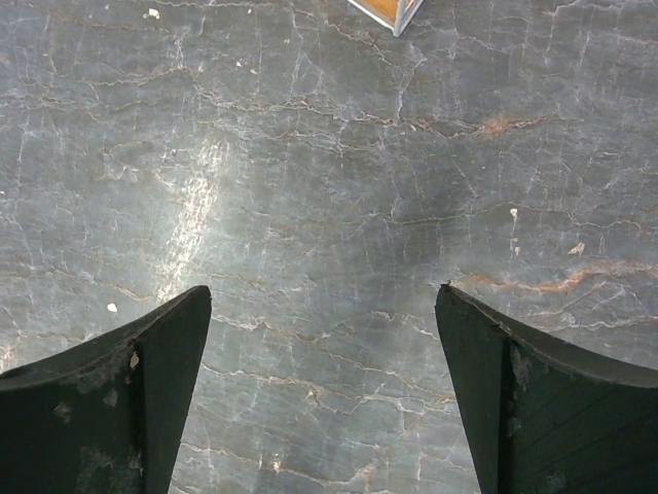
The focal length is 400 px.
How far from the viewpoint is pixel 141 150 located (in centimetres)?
27.3

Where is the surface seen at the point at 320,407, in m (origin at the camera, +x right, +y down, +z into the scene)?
(-0.005, 0.116, 0.291)

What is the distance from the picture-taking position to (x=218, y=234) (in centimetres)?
27.7

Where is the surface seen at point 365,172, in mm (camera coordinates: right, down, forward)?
(25, -49, 263)

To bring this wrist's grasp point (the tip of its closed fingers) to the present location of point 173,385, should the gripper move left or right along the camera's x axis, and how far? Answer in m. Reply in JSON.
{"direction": "left", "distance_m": 0.042}

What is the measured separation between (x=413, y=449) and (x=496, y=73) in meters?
0.26

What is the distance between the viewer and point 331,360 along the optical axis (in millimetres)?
285

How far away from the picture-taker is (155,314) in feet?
0.38

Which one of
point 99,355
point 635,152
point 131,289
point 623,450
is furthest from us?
point 131,289

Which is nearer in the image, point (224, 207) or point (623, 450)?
point (623, 450)

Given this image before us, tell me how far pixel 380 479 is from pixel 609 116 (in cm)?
29.1

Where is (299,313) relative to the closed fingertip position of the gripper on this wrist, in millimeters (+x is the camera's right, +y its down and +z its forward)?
(-17, 28, 132)

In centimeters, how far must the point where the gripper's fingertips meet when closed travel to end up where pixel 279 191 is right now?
13.6

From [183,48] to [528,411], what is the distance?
0.28 meters

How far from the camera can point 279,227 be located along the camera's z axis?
0.897 ft

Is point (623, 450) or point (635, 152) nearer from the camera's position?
point (623, 450)

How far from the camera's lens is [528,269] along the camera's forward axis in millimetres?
264

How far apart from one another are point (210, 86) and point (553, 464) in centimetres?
26.6

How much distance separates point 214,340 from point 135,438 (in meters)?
0.20

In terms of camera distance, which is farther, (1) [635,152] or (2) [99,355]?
(1) [635,152]

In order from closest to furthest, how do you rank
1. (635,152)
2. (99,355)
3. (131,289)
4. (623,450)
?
(623,450)
(99,355)
(635,152)
(131,289)

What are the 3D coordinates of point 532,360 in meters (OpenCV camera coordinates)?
(0.043, 0.023, 0.083)

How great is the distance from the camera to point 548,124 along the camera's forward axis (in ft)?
0.82

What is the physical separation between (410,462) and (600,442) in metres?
0.26

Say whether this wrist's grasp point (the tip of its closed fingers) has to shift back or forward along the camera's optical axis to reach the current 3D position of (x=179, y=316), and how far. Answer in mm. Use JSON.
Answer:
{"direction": "back", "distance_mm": 29}

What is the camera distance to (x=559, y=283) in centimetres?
26.4

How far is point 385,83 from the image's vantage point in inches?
9.99
